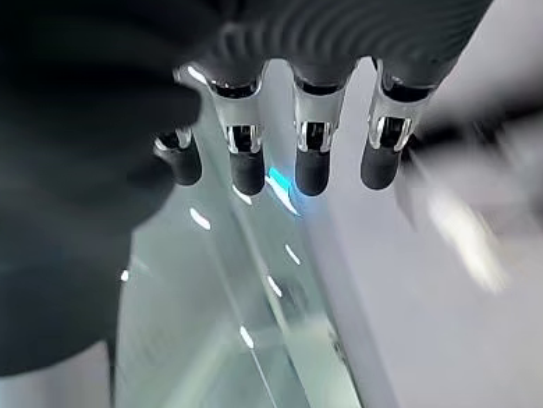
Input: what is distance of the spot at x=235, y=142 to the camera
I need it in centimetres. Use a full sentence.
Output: In camera coordinates, the spot at x=235, y=142 has a depth of 18.0 cm.
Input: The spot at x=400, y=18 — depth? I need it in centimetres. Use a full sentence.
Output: The spot at x=400, y=18 lies at roughly 8.2 cm from the camera.
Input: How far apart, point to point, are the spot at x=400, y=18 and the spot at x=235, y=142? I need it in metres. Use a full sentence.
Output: The spot at x=400, y=18 and the spot at x=235, y=142 are 0.105 m apart.
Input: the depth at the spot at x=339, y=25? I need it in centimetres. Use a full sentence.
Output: Relative to the camera, the spot at x=339, y=25 sits at a depth of 8.4 cm.
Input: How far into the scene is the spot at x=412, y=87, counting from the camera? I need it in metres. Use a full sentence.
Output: The depth of the spot at x=412, y=87 is 0.126 m.
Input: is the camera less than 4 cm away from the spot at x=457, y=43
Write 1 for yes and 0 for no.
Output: 0
